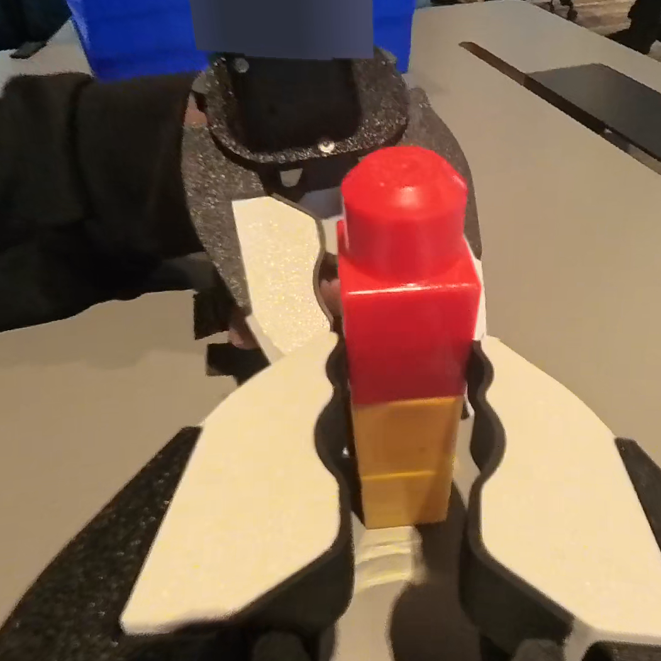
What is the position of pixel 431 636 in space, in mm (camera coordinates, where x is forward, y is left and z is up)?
(156, -34, -102)

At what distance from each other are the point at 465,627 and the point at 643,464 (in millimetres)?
112

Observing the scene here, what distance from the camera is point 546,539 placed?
6.5cm

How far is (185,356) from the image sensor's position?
0.874ft

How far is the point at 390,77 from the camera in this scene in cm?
19.5

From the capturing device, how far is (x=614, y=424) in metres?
0.206

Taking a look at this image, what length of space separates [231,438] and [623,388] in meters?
0.203

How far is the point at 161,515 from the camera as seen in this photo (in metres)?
0.077

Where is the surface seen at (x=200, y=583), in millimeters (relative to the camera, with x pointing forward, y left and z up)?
(66, 16, -33)

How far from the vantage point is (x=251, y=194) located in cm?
18.4

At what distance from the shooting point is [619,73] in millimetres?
513

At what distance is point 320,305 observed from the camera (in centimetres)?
17.1

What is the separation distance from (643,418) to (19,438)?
10.80 inches

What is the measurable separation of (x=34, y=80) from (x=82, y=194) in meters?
0.055

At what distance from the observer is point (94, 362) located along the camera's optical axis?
26.9cm

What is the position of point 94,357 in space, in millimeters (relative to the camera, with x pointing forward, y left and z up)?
(272, 112, -16)
